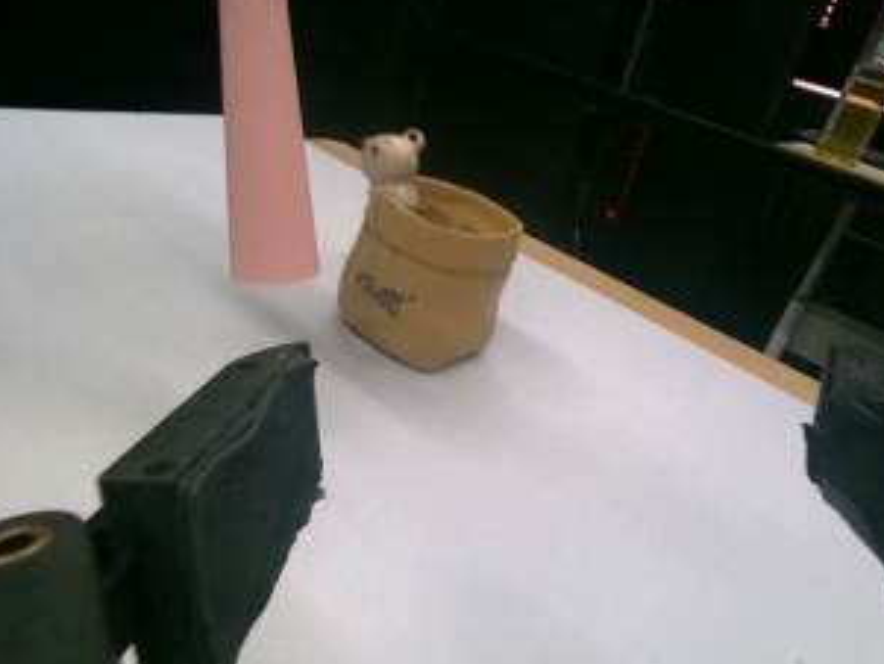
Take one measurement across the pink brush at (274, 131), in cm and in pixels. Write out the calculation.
Actual size ≈ 2.4 cm
Edge pixels: (227, 133), (300, 130)
Size in pixels = √((300 - 227)² + (133 - 130)²) = 73 px
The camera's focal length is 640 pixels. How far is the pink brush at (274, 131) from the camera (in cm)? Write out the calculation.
Distance = focal length · actual size / size in pixels = 640 · 2.4 / 73 = 21.0 cm
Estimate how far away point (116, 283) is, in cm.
31.8
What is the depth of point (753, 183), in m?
1.624
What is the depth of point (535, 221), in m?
1.905
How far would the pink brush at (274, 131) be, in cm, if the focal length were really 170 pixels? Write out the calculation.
Distance = focal length · actual size / size in pixels = 170 · 2.4 / 73 = 5.6 cm
